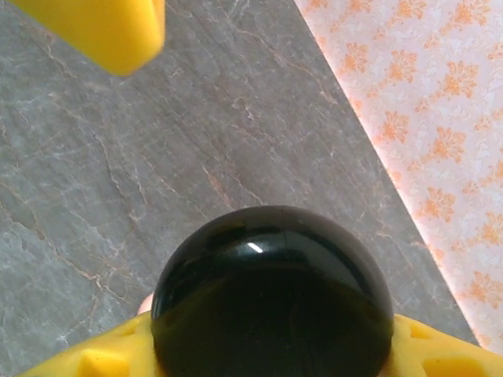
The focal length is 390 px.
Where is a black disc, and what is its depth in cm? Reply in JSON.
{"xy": [272, 316], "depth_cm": 7.2}
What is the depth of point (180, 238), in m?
0.40
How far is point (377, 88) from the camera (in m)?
0.65
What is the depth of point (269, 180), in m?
0.49
